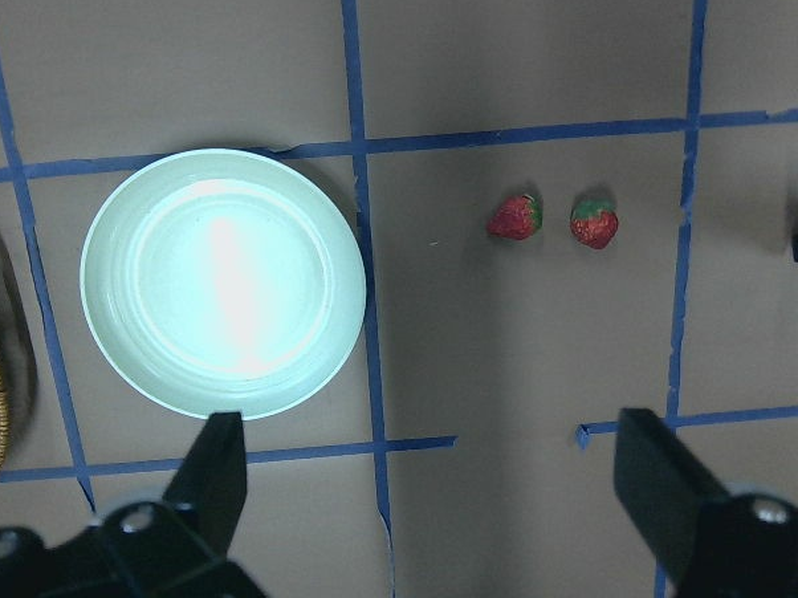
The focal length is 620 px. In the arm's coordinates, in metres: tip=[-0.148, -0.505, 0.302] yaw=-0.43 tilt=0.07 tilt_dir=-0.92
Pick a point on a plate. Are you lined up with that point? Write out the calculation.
Plate: at (222, 272)
Where the gripper would land: (384, 233)
Error right in the image ≈ -0.118 m
Error up in the image ≈ -0.024 m
Image right, in the arm's axes = (cos(yaw), sin(yaw)) = (cos(-0.43), sin(-0.43)) = (0.909, -0.417)
Image up, in the arm's axes = (-sin(yaw), cos(yaw)) = (0.417, 0.909)
Move = error right × image right + error up × image up = -0.118 × (0.909, -0.417) + (-0.024) × (0.417, 0.909) = (-0.117, 0.027) m
Target = tip + move = (-0.148, -0.505) + (-0.117, 0.027) = (-0.265, -0.478) m
Distance to move = √((-0.117)² + 0.027²) = 0.120 m
Lined up (within 0.02 m)? 0.120 ≥ 0.02, so no
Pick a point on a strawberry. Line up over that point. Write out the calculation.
Strawberry: at (516, 220)
Where the gripper would land: (384, 233)
Error right in the image ≈ 0.089 m
Error up in the image ≈ 0.011 m
Image right, in the arm's axes = (cos(yaw), sin(yaw)) = (cos(-0.43), sin(-0.43)) = (0.909, -0.417)
Image up, in the arm's axes = (-sin(yaw), cos(yaw)) = (0.417, 0.909)
Move = error right × image right + error up × image up = 0.089 × (0.909, -0.417) + 0.011 × (0.417, 0.909) = (0.085, -0.027) m
Target = tip + move = (-0.148, -0.505) + (0.085, -0.027) = (-0.063, -0.532) m
Distance to move = √(0.085² + (-0.027)²) = 0.089 m
Already lined up (within 0.02 m)? 0.089 ≥ 0.02, so no
